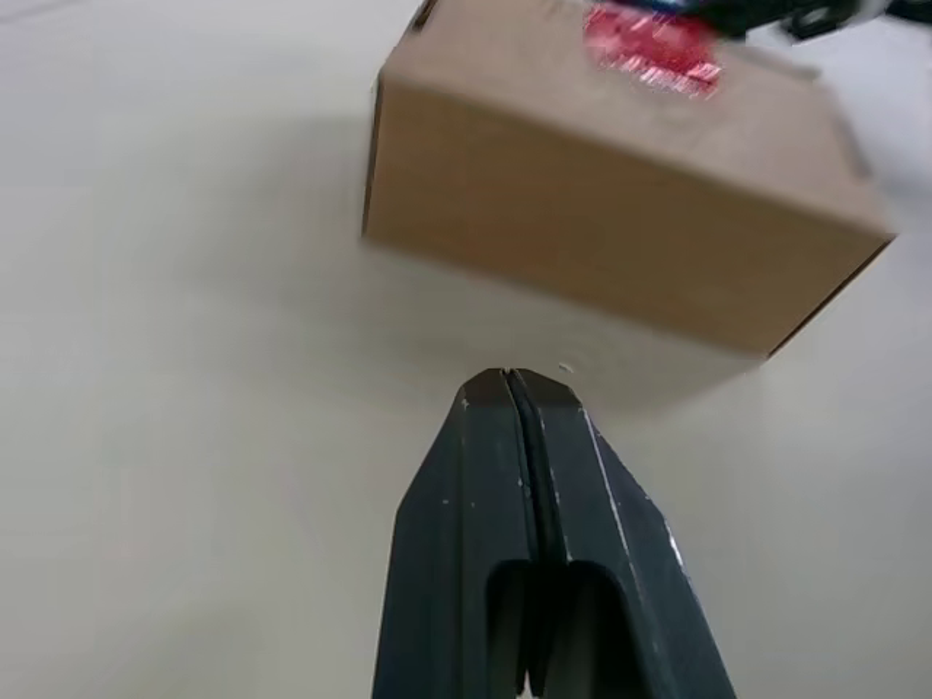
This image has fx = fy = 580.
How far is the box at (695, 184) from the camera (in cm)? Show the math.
Actual size ≈ 15.9 cm
Edges: (378, 93), (888, 240)
Size in pixels = sqrt((888 - 378)^2 + (240 - 93)^2) = 531 px
Distance = focal length * actual size / size in pixels = 580 * 15.9 / 531 = 17.4 cm
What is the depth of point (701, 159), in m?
0.166
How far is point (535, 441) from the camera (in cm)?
6.9
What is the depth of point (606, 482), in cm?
6.5
